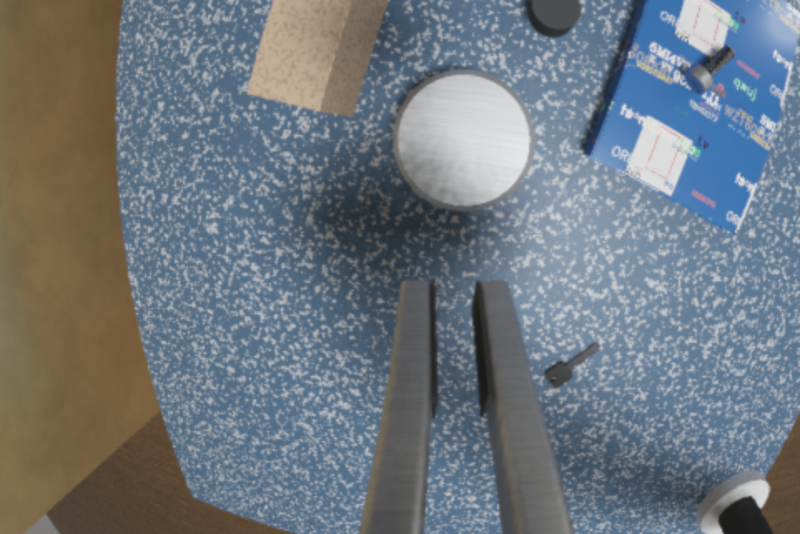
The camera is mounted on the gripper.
The left-right offset of the key with respect to the end effector is 4.2 inches right.
Seen from the camera, the cylinder seen at (554, 10) lies at a depth of 8.5 inches.
From the look of it, the can seen at (464, 140) is 9.1 inches from the camera.
In the photo, the box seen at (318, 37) is found to the left of the gripper.
Ignoring sideways offset, the book is ahead of the fingertips along the gripper's pointing direction by 6.1 inches.
The separation between the fingertips and the bolt measures 8.6 inches.
The sideways correction needed to align the end effector with the cylinder seen at (554, 10) is 2.9 inches right.
